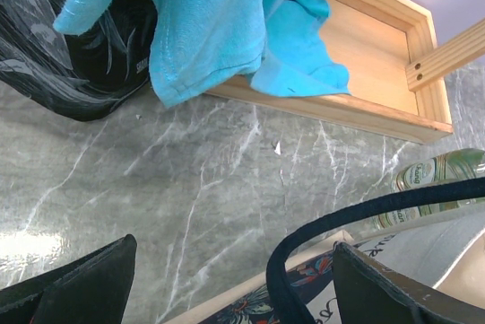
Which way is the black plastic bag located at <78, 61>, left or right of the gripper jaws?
Left, that's it.

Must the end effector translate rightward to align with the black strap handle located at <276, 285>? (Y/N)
Y.

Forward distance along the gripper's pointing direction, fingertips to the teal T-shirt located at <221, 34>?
Still 0.112 m.

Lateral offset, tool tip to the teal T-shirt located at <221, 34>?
Close to 0.009 m left.

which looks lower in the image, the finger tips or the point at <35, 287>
The point at <35, 287> is lower in the image.

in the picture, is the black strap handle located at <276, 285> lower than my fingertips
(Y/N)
Y.

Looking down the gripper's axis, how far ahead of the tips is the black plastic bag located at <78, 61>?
0.126 m in the pointing direction.

